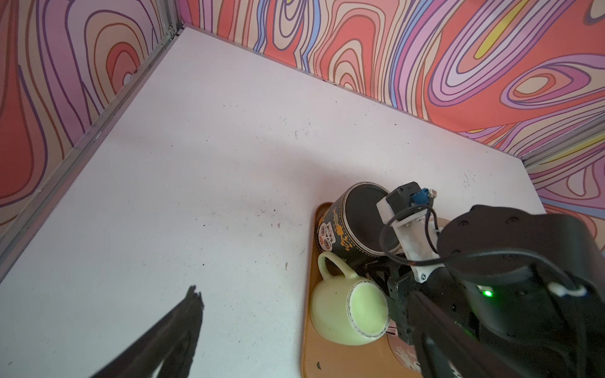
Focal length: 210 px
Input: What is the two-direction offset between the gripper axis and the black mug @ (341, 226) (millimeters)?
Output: 52 millimeters to the right and 91 millimeters down
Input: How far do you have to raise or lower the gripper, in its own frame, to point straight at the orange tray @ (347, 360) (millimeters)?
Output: 264 millimeters down
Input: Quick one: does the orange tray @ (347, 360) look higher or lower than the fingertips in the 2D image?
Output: lower
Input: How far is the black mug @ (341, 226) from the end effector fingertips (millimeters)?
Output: 205 millimeters
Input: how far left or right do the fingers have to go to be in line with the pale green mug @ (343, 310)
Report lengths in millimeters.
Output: 46 millimeters to the right
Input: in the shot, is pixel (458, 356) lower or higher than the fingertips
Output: lower
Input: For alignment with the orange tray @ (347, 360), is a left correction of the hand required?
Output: no
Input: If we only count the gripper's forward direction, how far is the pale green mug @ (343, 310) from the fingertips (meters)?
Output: 0.09 meters
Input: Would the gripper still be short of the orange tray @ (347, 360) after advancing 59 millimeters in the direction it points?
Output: yes
